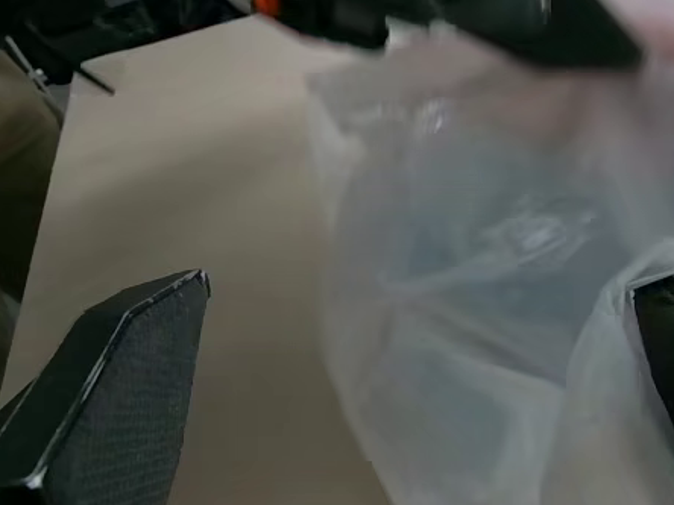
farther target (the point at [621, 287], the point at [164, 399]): the point at [621, 287]
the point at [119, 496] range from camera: 0.068m
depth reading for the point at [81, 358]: 0.069m
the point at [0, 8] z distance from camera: 0.226m
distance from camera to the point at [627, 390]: 0.091m
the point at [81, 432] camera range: 0.062m
